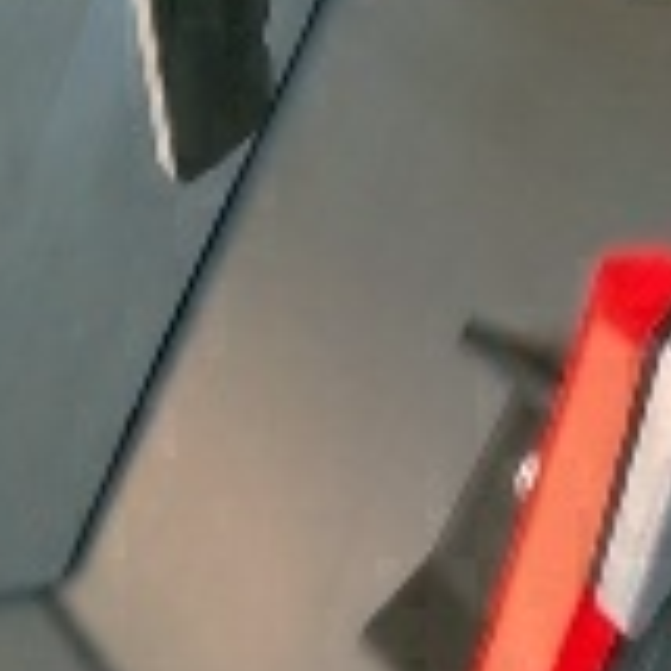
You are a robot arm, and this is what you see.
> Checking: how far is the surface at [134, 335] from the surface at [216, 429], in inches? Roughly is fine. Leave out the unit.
2
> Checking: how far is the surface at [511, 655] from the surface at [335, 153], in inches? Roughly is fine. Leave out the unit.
8
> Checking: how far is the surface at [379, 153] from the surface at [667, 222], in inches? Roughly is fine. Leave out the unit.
5
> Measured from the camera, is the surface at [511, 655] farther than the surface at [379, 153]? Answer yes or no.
No
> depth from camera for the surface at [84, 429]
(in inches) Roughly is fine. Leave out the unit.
19
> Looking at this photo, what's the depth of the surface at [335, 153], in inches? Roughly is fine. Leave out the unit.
17
